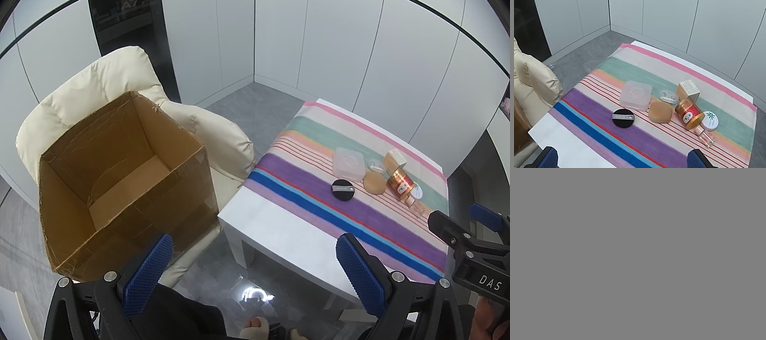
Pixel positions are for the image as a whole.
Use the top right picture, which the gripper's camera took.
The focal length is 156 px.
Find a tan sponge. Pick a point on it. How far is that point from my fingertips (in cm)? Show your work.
Where the fingertips would meet: at (622, 147), depth ≈ 12.9 cm
Tan sponge: at (660, 112), depth ≈ 38.8 cm
Forward = object depth − fingertip depth = 38.8 − 12.9 = 25.9 cm
Right of the fingertips ≈ 9.9 cm
Down from the fingertips ≈ -1.6 cm
Straight-line distance = √(forward² + right² + down²) = √(25.9² + 9.9² + (-1.6)²) = 27.8 cm
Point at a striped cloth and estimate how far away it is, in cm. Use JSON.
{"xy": [646, 144], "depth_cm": 35.4}
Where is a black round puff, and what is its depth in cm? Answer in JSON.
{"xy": [623, 117], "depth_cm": 38.2}
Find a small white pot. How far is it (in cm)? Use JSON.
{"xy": [710, 120], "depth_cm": 36.6}
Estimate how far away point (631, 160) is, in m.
0.331
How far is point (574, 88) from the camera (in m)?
0.464
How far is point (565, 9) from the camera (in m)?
1.060
